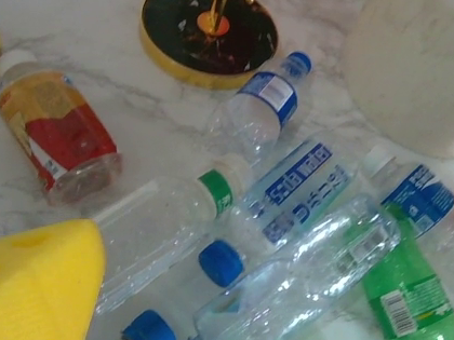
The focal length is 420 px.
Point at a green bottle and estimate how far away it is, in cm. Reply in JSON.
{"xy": [408, 298], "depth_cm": 32.4}
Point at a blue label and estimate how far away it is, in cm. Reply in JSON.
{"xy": [422, 195], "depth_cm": 38.0}
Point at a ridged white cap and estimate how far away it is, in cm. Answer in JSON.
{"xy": [15, 57], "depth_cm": 33.9}
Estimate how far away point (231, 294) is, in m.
0.30
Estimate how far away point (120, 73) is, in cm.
41.6
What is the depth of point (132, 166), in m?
0.37
